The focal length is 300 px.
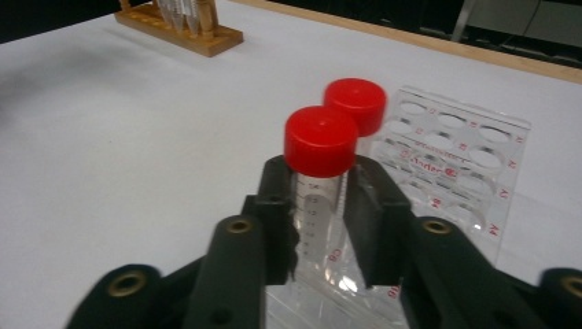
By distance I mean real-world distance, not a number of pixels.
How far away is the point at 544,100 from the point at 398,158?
0.28 meters

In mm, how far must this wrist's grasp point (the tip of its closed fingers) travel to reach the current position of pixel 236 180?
140

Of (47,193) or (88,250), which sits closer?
(88,250)

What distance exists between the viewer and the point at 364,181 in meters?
0.08

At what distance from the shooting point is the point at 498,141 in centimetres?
16.5

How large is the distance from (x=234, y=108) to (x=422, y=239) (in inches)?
10.84

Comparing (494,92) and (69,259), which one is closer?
(69,259)

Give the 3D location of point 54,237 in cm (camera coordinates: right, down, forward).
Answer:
(-16.4, 5.1, 20.5)

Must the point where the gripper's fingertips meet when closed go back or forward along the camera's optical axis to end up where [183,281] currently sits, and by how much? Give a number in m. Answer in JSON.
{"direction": "back", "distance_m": 0.050}

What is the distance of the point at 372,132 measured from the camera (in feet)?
0.27

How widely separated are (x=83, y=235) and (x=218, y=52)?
294mm

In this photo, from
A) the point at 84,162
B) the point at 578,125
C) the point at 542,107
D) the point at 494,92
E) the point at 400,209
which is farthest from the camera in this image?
the point at 494,92

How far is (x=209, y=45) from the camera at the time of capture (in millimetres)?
398

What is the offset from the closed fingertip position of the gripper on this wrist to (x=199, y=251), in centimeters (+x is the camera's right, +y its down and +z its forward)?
(-6.9, 5.1, 8.4)

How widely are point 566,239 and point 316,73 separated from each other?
0.28m

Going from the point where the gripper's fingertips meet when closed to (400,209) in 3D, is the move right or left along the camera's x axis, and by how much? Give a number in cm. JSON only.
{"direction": "right", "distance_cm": 1.7}

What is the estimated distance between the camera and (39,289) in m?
0.18

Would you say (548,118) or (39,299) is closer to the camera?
(39,299)

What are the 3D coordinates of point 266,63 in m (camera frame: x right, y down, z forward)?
(-0.031, -0.131, 0.390)

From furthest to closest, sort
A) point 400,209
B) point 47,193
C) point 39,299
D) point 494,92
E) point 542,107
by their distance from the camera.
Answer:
1. point 494,92
2. point 542,107
3. point 47,193
4. point 39,299
5. point 400,209

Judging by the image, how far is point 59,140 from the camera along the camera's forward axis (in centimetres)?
28.1

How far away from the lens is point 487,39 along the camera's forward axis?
70.69 inches

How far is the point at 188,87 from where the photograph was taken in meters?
0.35

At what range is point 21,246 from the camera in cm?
20.1

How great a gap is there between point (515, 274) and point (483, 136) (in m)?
0.09

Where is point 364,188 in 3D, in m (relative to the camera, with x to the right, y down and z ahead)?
(0.020, 0.007, 0.081)

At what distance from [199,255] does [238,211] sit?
4.1 cm
